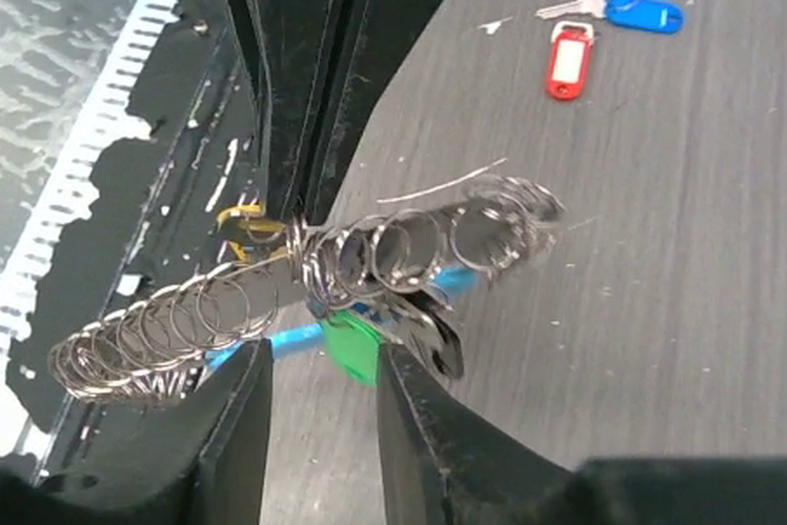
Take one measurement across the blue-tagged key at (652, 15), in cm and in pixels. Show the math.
Actual size ≈ 5.0 cm
Endpoints: (605, 6), (683, 21)
Apparent size = √((683 − 605)² + (21 − 6)²) = 79 px
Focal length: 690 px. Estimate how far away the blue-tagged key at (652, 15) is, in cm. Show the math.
Depth = focal length × actual size ÷ apparent size = 690 × 5.0 ÷ 79 = 43.7 cm
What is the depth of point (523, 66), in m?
0.421
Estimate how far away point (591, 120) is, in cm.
40.5
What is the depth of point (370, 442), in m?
0.345
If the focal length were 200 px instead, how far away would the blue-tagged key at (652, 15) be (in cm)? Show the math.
Depth = focal length × actual size ÷ apparent size = 200 × 5.0 ÷ 79 = 12.7 cm
